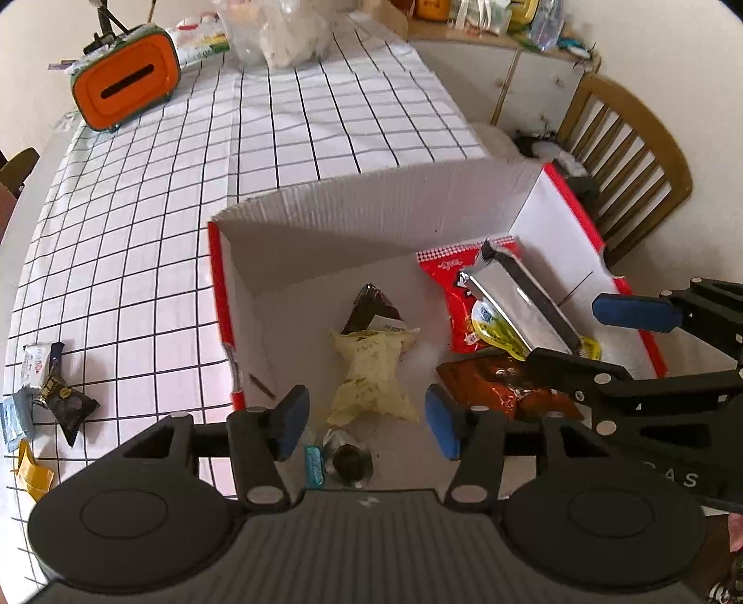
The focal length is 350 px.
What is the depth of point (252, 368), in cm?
21.6
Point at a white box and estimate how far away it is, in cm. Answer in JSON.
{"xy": [295, 254], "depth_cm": 27.6}
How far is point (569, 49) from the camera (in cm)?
62.1
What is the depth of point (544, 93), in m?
0.71
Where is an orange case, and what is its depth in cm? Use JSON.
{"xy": [138, 74], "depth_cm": 37.4}
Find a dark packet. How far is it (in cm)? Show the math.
Position in the image: (372, 311)
Endpoints: (371, 283), (374, 330)
Size in the image = √((374 − 371)² + (330 − 283)²) = 47 px
True size ≈ 3.6 cm
Depth = focal length × true size / size in the image = 350 × 3.6 / 47 = 26.8 cm
